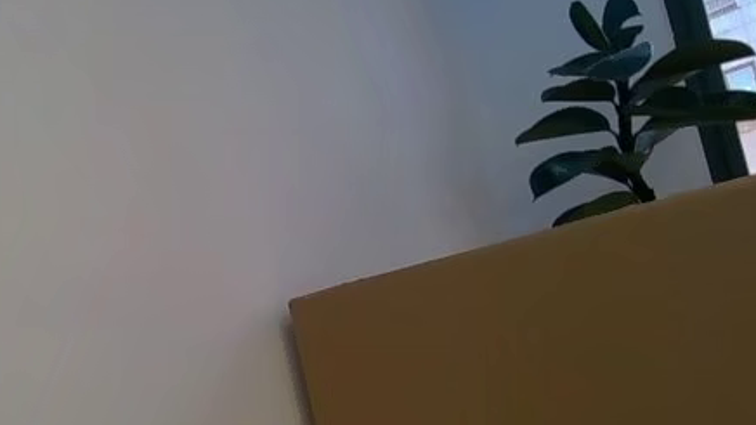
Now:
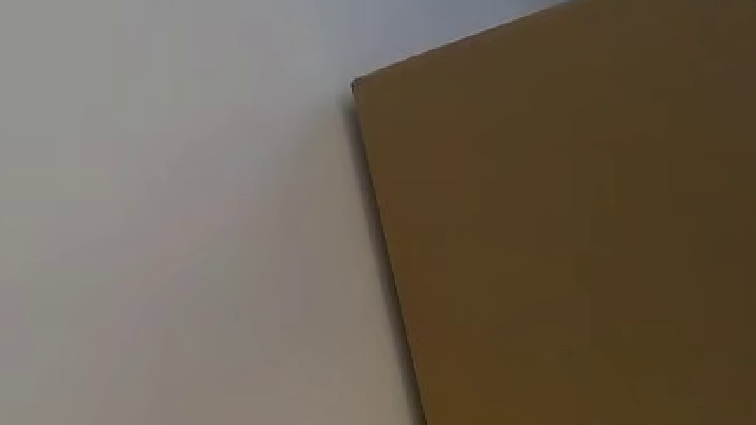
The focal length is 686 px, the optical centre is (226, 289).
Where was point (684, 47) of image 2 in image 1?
[577, 296]
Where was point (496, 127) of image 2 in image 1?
[420, 353]
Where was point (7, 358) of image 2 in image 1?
out of view
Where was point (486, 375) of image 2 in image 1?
out of view
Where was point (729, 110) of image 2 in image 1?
[622, 354]
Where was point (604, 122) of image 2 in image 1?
[515, 356]
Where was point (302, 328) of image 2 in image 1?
out of view
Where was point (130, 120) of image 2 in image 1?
[69, 346]
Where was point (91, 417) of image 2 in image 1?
out of view
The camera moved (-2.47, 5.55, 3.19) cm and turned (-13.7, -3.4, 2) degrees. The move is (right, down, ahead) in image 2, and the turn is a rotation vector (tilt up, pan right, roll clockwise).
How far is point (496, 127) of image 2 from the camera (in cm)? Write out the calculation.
In image 1: (420, 353)
Lens distortion: small
Without the rotation = (420, 353) rotated by (13.7, 3.4, -2) degrees = (466, 180)
Shift in y = 180 − 127 = 53 px
Pixels from centre = 180 − 289 = -109 px
Depth = (focal length × move down − pixels from centre × move ahead) / shift = (686 × 5.55 − (-109) × 3.19) / 53 = (3807.3 − (-347.71)) / 53 = 4155.01 / 53 = 78.4 cm
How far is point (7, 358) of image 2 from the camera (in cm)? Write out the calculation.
In image 1: out of view, so can't triangulate
Depth by eye ≈ 51.6 cm
